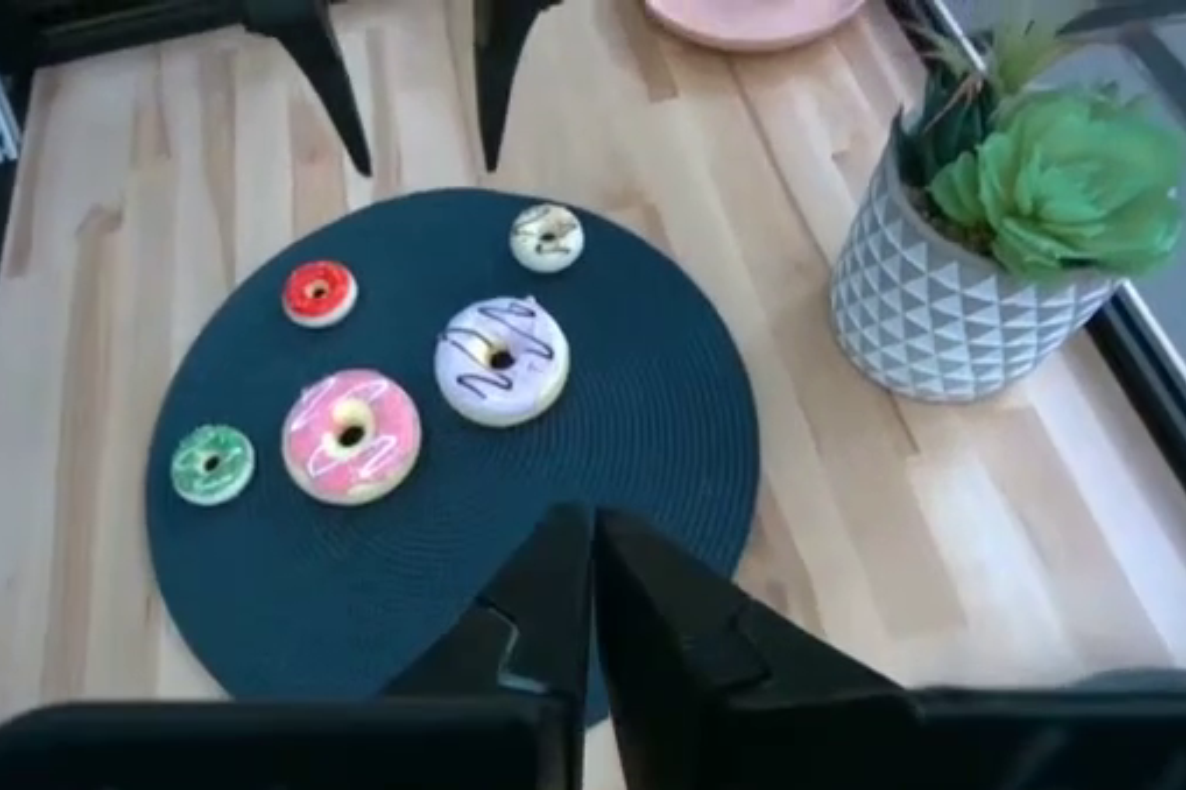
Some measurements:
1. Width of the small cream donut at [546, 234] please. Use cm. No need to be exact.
5 centimetres
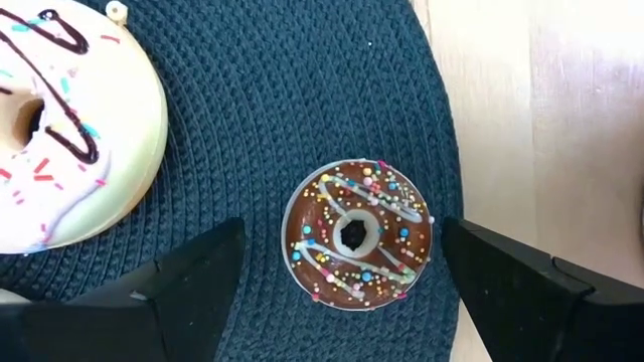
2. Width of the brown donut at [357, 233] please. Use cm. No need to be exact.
5 centimetres
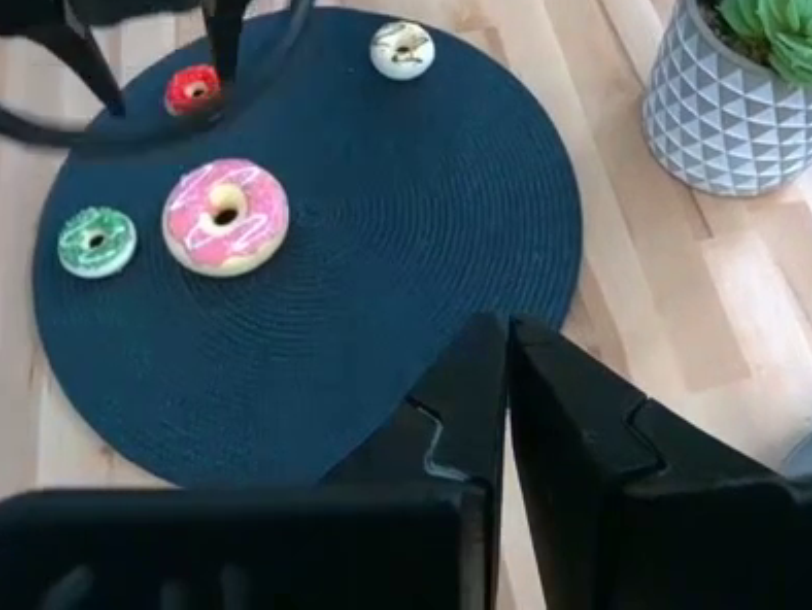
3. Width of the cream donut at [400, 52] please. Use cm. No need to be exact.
5 centimetres
